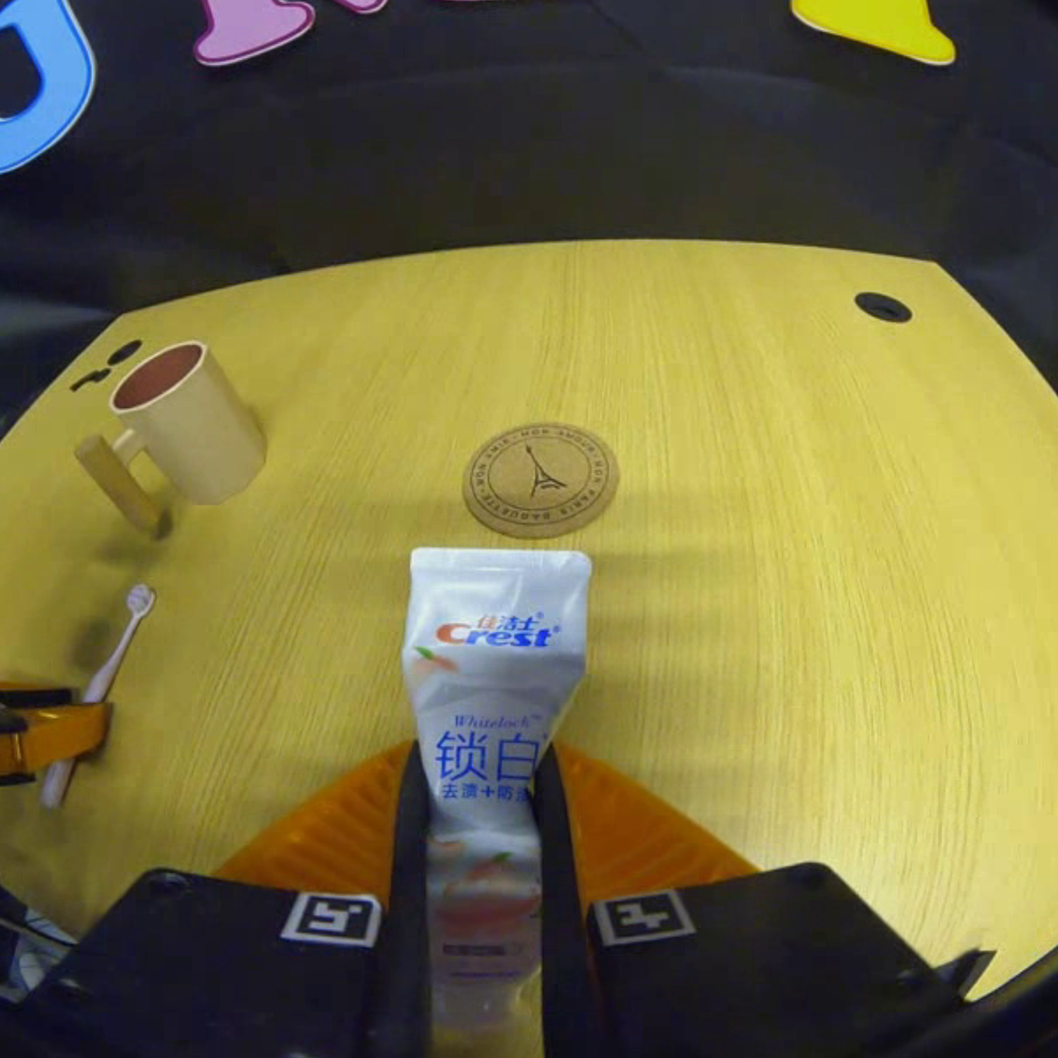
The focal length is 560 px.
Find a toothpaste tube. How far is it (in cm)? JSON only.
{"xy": [493, 629], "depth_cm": 14.2}
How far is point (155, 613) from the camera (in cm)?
32.1
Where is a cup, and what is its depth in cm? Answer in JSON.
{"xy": [187, 423], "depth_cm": 32.6}
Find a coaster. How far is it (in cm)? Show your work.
Pixel: (539, 476)
Endpoints: (465, 480), (617, 480)
Apparent size = 617 - 465 = 152 px
Real size: about 9.3 cm
Depth = focal length * real size / apparent size = 560 * 9.3 / 152 = 34.3 cm
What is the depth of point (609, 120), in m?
0.389
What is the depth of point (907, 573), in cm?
24.1
